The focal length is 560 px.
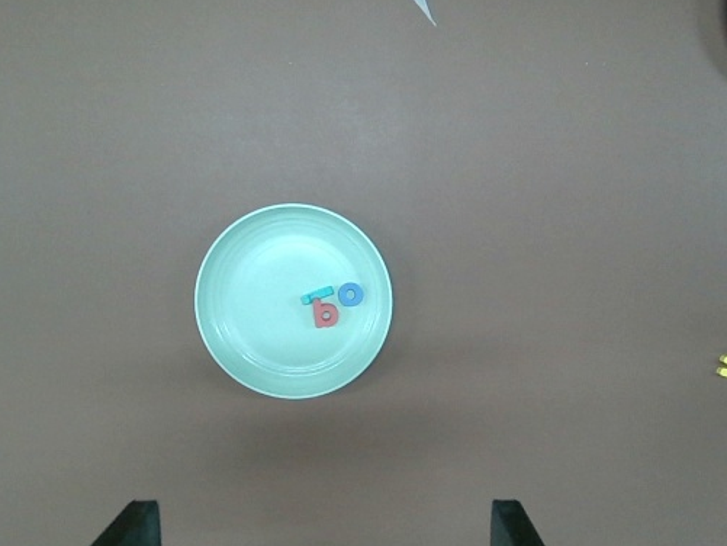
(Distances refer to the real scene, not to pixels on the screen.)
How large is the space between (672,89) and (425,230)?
11.71 inches

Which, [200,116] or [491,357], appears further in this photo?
[491,357]

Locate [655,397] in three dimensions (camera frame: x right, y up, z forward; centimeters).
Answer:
(32.7, -13.9, 62.1)

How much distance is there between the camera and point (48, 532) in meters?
0.591

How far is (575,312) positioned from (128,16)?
0.546 meters

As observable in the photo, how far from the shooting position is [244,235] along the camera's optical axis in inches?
22.32

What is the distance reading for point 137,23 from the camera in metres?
0.556

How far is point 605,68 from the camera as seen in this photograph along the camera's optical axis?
23.16 inches

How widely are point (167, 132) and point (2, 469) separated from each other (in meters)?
0.397

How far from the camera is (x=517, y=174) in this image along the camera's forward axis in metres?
0.592

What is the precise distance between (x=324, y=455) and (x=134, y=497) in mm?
211

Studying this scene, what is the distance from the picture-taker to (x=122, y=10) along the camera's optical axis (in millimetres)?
554

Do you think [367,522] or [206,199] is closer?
[206,199]

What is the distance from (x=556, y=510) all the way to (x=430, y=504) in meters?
0.146

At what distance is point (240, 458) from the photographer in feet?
1.960

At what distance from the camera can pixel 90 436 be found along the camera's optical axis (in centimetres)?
58.6

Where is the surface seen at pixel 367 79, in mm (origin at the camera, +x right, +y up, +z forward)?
(4, 194, 575)

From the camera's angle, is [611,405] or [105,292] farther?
[611,405]

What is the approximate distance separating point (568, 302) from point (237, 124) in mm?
393

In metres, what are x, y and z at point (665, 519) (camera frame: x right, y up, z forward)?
(0.350, -0.285, 0.634)

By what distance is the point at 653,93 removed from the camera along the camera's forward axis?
0.594 meters
